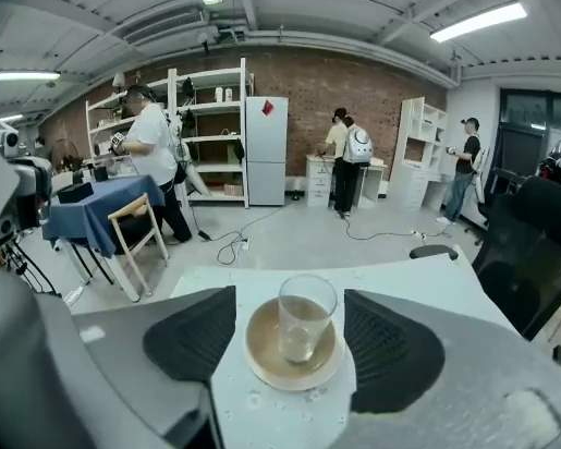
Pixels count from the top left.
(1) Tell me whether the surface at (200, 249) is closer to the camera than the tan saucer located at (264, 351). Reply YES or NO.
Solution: NO
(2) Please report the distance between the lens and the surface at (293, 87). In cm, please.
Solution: 203.6 centimeters
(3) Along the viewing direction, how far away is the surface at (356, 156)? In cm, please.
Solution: 169.0 centimeters
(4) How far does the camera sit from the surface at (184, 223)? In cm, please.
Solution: 155.7 centimeters
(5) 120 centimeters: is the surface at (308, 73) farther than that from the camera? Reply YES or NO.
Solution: YES
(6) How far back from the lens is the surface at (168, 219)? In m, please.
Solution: 1.431 meters
